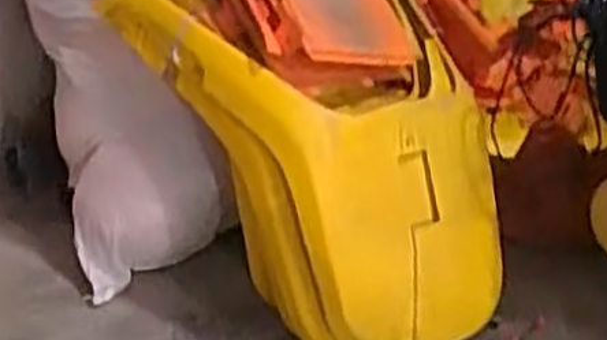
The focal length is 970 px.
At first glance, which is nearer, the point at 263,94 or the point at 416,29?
the point at 263,94

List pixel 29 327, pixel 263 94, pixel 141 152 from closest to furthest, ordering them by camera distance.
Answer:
pixel 263 94 → pixel 29 327 → pixel 141 152

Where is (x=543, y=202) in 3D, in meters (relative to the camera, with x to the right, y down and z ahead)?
(0.372, 0.051, 1.503)

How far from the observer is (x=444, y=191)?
4.462ft

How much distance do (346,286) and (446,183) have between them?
0.200 m

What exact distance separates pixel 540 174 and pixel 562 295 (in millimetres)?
191

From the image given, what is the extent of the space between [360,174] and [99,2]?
21.09 inches

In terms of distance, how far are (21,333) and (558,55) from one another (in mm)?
1057

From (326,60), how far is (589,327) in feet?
1.842

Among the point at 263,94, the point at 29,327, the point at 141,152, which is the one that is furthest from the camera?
the point at 141,152

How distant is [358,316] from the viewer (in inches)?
52.95

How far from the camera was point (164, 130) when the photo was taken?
153.9 centimetres

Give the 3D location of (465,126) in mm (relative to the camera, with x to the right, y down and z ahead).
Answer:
(231, -63, 1382)

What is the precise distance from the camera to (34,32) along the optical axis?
1.630 meters

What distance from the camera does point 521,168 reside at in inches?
60.65

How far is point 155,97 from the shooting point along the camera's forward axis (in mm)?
1520

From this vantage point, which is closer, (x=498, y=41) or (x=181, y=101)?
(x=181, y=101)

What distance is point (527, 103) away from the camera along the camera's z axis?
5.844 feet

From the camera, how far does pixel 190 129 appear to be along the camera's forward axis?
148.3 centimetres

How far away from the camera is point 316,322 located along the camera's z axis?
1387 mm

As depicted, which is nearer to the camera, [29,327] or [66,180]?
[29,327]

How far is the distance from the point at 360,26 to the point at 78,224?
1.818 ft

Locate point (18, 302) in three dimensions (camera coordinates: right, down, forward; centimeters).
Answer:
(-42.7, 19.8, 147.6)
